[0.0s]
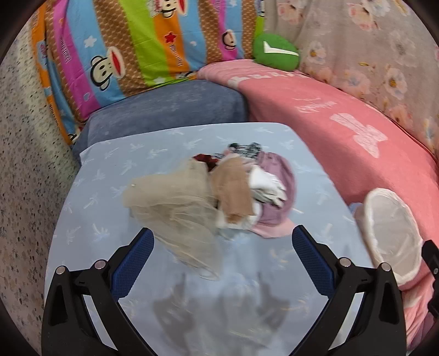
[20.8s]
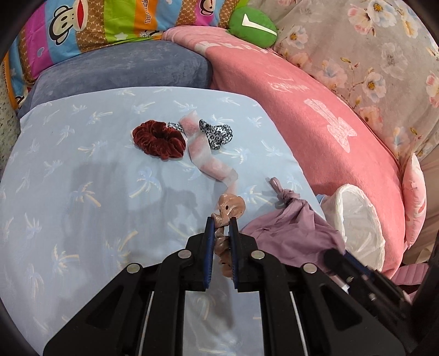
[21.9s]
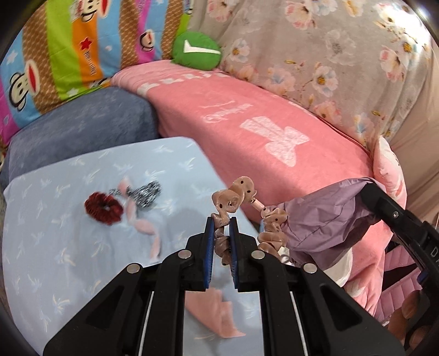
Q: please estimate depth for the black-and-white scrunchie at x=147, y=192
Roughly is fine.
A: The black-and-white scrunchie at x=147, y=192 sits about 12 in away.
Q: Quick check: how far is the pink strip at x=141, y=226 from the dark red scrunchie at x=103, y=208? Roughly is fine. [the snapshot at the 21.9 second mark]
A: It's about 3 in.
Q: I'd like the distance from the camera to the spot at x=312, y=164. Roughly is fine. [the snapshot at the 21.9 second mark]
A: Depth: 20 in.
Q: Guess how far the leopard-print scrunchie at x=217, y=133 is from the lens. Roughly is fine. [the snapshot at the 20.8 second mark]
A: About 10 in from the camera.
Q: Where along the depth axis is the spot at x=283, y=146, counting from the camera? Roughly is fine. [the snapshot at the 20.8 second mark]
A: Looks like 14 in.
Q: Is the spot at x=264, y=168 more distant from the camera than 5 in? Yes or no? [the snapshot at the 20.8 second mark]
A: yes
